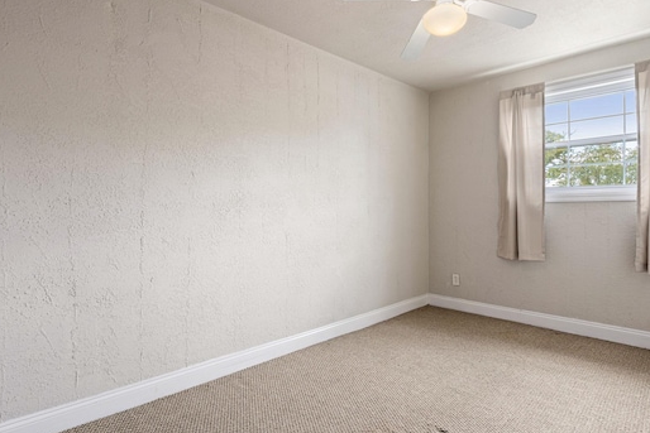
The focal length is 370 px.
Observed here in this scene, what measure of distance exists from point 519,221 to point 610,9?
176 cm

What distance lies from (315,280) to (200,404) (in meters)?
1.25

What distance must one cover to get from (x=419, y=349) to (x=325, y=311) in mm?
792

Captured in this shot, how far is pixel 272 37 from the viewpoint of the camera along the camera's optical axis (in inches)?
106

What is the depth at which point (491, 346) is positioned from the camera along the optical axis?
294 cm

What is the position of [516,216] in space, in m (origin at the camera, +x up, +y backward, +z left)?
(0.00, -3.47, -1.80)

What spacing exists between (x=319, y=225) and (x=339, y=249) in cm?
32

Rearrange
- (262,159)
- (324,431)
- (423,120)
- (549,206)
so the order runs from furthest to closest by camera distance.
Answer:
(423,120) > (549,206) > (262,159) > (324,431)

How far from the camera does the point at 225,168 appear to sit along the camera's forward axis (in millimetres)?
2477

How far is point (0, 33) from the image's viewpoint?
1.68 metres

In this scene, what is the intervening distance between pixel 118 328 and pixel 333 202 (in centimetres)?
181

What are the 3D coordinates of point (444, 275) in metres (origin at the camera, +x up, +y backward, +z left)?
(-0.65, -4.10, -1.32)

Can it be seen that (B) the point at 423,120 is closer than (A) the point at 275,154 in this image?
No

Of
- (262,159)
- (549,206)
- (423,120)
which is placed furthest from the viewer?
(423,120)

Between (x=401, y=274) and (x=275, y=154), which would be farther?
(x=401, y=274)

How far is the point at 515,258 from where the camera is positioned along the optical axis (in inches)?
137

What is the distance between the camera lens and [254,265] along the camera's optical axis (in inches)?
104

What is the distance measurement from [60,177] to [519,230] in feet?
11.5

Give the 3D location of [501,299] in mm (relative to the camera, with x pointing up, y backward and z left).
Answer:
(-817, -3670, -1737)

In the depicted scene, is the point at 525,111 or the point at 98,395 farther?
the point at 525,111

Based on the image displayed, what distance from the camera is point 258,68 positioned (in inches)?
104

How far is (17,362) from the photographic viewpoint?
69.1 inches

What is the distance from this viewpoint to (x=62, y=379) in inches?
73.7
